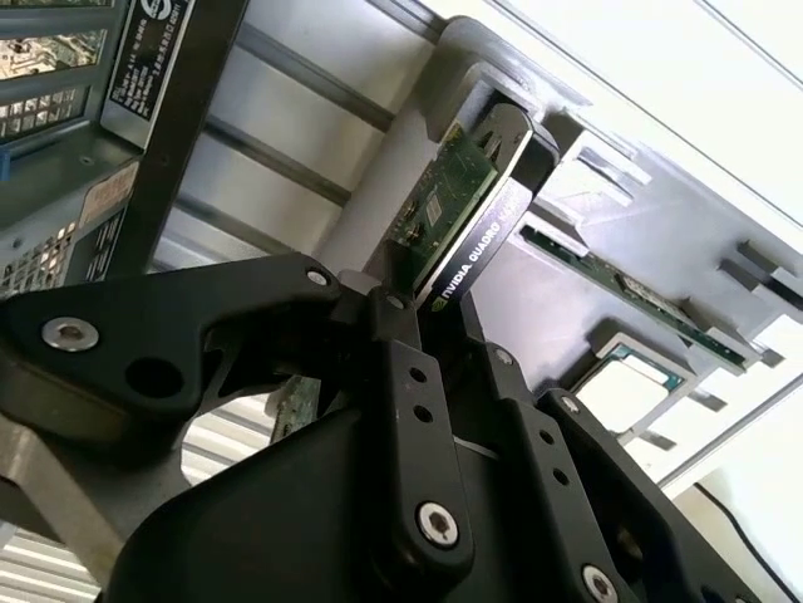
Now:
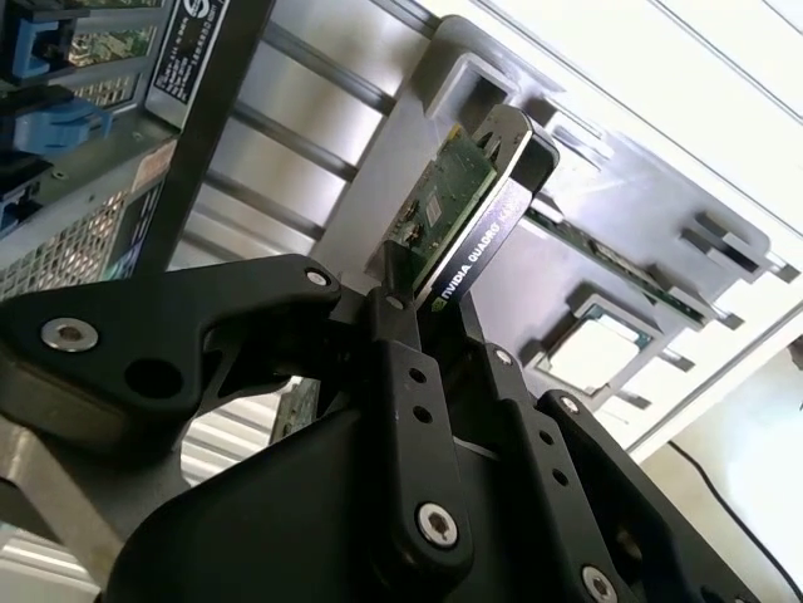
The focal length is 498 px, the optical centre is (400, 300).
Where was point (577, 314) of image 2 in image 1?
[600, 354]
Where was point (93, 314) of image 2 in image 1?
on the gripper
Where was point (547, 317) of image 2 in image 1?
[565, 355]
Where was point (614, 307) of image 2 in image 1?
[641, 346]
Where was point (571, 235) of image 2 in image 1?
[595, 269]
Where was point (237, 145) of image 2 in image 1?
[212, 165]
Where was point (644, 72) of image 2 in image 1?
[683, 82]
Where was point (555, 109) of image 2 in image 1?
[580, 127]
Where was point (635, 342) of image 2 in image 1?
[664, 384]
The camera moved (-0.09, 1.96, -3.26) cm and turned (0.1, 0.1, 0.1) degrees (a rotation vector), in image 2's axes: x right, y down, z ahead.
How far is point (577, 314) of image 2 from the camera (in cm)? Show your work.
In image 1: (600, 354)
Lens distortion: small
Without the rotation = (600, 354) rotated by (-0.1, -0.1, -0.1) degrees = (599, 354)
Disparity in y = 354 - 314 = 40 px
Pixels from centre = 354 - 300 = 54 px
Depth = (focal length * move down - pixels from centre * move ahead) / disparity = (498 * 1.96 - 54 * (-3.26)) / 40 = (976.08 - (-176.04)) / 40 = 1152.12 / 40 = 28.8 cm
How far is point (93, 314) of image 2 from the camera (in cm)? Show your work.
In image 1: it moves with the camera, so can't triangulate
Estimated depth ≈ 7.0 cm
